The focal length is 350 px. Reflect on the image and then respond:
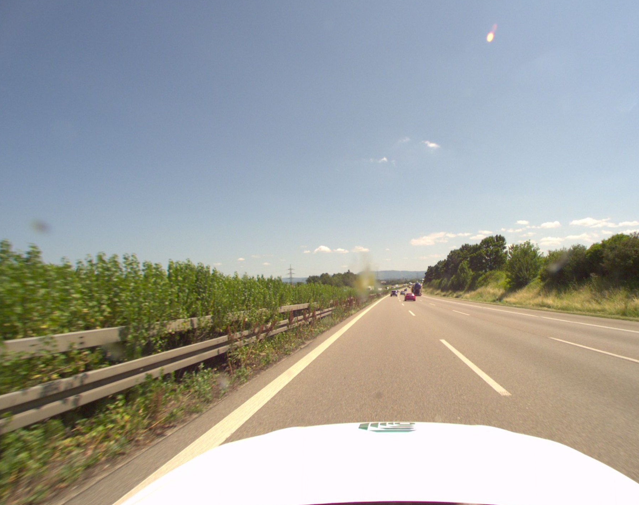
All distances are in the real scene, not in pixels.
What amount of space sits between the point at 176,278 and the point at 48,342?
257 centimetres

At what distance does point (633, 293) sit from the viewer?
66.6ft

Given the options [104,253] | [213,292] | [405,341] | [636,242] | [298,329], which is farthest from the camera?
[636,242]

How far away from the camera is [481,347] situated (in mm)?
8444

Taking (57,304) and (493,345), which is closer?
(57,304)

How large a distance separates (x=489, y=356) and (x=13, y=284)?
779 centimetres

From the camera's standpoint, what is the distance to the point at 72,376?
3.81m

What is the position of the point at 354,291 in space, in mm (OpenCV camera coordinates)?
(3615, 3802, 33721)

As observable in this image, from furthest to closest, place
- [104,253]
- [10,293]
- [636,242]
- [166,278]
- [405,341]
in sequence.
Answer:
[636,242]
[405,341]
[166,278]
[104,253]
[10,293]

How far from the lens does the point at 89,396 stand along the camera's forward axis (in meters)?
3.91

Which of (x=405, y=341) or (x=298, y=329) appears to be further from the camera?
(x=298, y=329)

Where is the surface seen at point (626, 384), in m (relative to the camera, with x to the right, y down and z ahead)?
(4.94, 2.07, 4.63)

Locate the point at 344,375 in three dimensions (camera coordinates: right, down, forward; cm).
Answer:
(47, 223, 619)

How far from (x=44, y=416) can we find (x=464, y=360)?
671 centimetres

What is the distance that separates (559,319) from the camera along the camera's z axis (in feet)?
53.9

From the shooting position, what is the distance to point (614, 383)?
469 centimetres

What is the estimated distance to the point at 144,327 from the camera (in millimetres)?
4922

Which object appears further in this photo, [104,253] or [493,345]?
[493,345]

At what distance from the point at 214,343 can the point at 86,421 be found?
2477mm

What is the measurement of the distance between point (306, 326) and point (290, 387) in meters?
5.51

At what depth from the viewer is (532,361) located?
655cm

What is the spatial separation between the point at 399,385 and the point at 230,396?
260 centimetres

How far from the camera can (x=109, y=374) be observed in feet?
13.8
